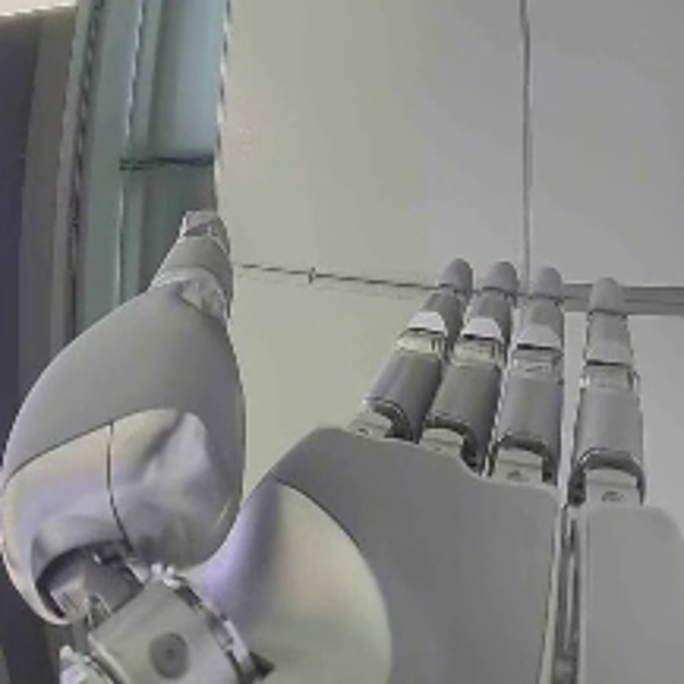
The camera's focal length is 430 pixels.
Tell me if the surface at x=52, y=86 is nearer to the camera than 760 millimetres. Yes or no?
No.
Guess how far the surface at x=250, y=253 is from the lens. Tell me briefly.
The depth is 1113 millimetres.
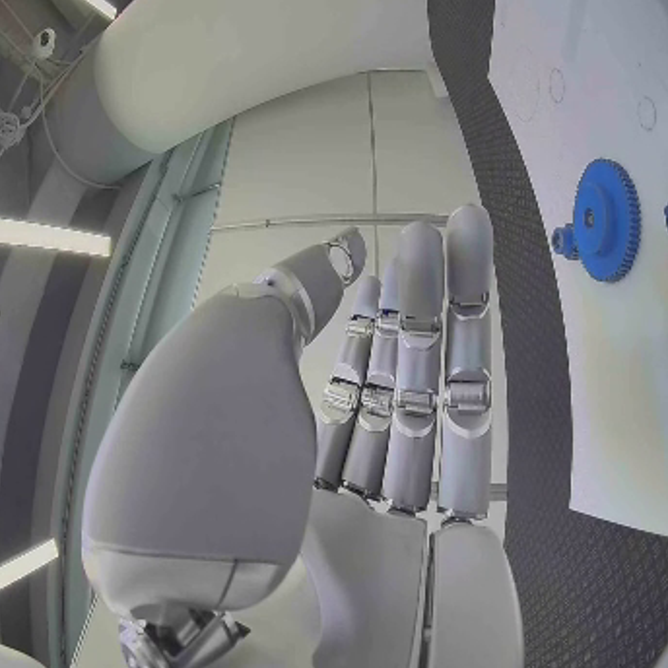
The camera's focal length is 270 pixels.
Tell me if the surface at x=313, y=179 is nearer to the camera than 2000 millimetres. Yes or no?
Yes.
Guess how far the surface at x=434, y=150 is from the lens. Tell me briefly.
The depth is 1190 millimetres.
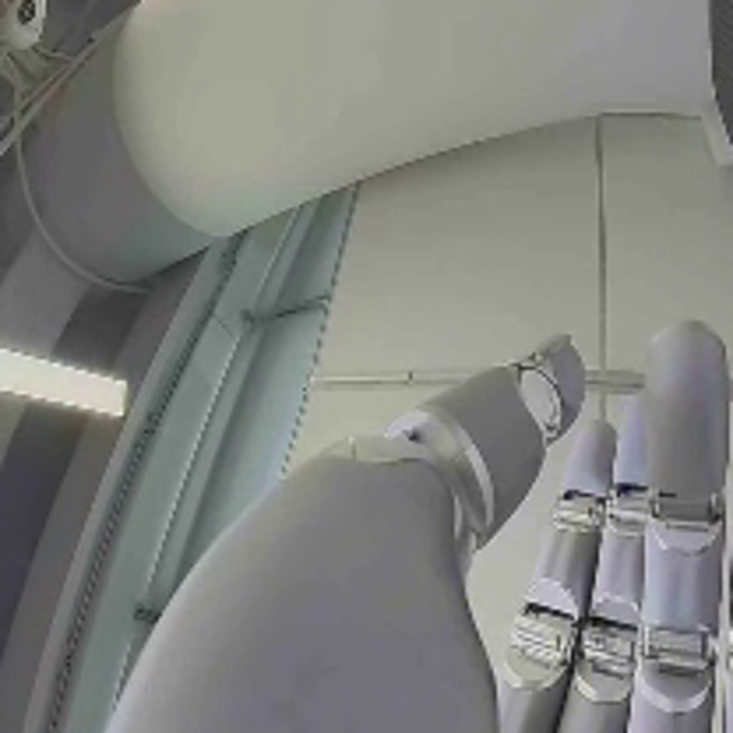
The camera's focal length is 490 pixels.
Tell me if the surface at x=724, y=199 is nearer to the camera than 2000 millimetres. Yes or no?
Yes.
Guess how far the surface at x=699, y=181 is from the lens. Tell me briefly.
The depth is 1257 millimetres.
